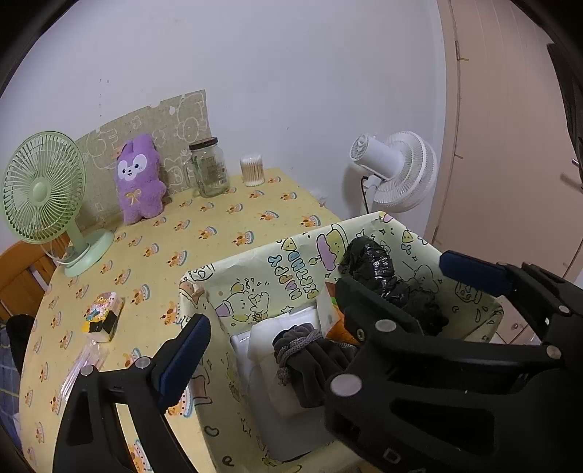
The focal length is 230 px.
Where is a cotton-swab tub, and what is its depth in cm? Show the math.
Position in the image: (252, 170)
Edges: (241, 173), (264, 168)
Apparent size = sqrt((264 - 241)^2 + (173 - 168)^2) = 24 px
Physical size: about 5.7 cm
Distance = focal length * physical size / apparent size = 230 * 5.7 / 24 = 54.6 cm
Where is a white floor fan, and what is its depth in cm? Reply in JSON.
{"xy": [397, 171], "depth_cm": 60.6}
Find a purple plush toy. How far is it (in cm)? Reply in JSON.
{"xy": [139, 178], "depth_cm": 41.5}
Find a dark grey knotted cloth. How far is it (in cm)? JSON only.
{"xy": [310, 353], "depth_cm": 13.7}
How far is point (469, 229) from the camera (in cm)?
85.9
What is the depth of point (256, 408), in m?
0.15
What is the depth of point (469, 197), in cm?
80.2
